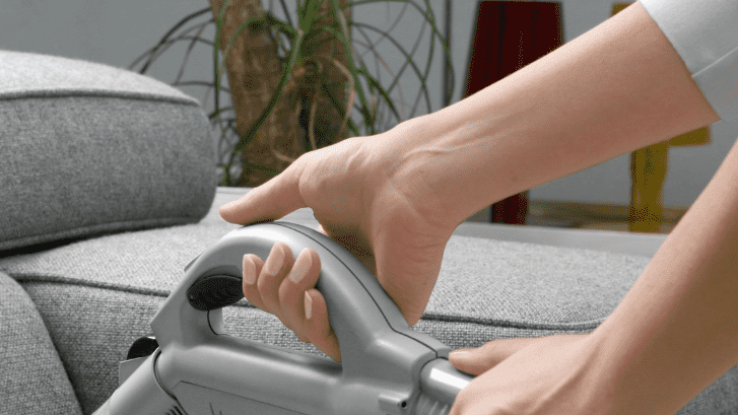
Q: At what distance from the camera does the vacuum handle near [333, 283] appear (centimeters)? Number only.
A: 84.3
